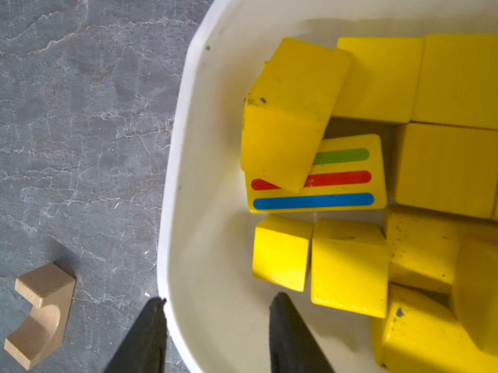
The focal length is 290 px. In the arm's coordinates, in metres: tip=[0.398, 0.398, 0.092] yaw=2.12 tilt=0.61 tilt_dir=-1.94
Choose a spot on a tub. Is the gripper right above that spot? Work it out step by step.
Tub: at (201, 57)
Spot straight below the gripper: (253, 270)
Gap right in the picture ≈ -0.012 m
Gap up in the picture ≈ 0.088 m
Picture right, in the arm's axes = (cos(yaw), sin(yaw)) = (cos(2.12), sin(2.12)) = (-0.522, 0.853)
Picture up, in the arm's axes = (-sin(yaw), cos(yaw)) = (-0.853, -0.522)
Move = gap right * picture right + gap up * picture up = -0.012 * (-0.522, 0.853) + 0.088 * (-0.853, -0.522) = (-0.069, -0.056) m
Target = tip + move = (0.398, 0.398) + (-0.069, -0.056) = (0.329, 0.342) m
Distance to move = sqrt((-0.069)^2 + (-0.056)^2) = 0.089 m
Lined up (within 0.02 m)? 0.089 >= 0.02, so no
